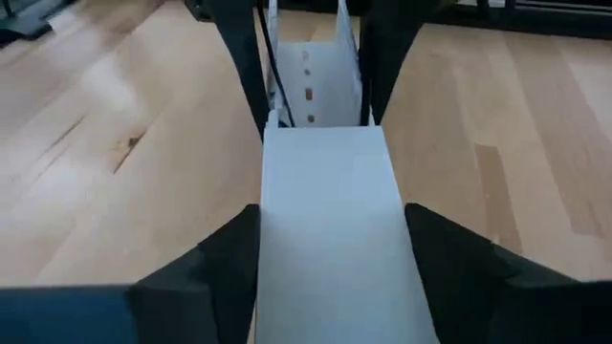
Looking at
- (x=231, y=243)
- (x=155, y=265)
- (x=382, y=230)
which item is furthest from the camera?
(x=155, y=265)

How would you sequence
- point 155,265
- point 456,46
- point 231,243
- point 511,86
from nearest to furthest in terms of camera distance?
point 231,243 → point 155,265 → point 511,86 → point 456,46

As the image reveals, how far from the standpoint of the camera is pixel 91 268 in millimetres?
153

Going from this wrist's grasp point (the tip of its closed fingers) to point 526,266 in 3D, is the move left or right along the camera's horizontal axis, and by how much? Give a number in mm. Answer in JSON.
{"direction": "right", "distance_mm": 37}

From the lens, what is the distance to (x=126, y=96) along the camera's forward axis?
24.0 cm

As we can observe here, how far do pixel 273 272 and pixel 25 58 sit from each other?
0.328 meters

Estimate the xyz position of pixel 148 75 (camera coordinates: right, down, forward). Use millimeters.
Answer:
(-128, -80, 257)

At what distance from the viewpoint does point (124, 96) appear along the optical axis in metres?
0.240

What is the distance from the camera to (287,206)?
10.4 centimetres

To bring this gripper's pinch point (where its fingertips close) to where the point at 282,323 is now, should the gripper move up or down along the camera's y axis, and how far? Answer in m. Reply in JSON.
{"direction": "down", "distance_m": 0.021}

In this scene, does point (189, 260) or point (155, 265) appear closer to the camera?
point (189, 260)

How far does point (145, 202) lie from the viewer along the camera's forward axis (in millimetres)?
178

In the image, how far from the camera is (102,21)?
319 millimetres

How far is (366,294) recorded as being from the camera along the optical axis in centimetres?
8.7

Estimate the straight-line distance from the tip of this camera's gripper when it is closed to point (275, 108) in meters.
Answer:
0.062

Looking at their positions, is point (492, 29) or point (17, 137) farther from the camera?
point (492, 29)

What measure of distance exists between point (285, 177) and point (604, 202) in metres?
0.189

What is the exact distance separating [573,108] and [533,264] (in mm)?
227

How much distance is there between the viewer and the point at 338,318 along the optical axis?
83 millimetres

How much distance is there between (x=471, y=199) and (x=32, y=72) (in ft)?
1.149

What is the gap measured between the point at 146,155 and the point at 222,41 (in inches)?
5.70

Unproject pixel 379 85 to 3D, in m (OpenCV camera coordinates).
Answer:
(0.037, -0.043, 0.153)

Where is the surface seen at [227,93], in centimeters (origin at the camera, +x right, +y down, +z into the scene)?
(-5.9, -6.2, 24.0)

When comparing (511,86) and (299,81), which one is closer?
(299,81)

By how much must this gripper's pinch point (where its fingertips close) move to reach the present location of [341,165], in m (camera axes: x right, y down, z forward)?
(0.004, -0.021, 0.007)

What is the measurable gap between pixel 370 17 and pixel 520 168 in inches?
5.17

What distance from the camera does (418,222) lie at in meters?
0.093
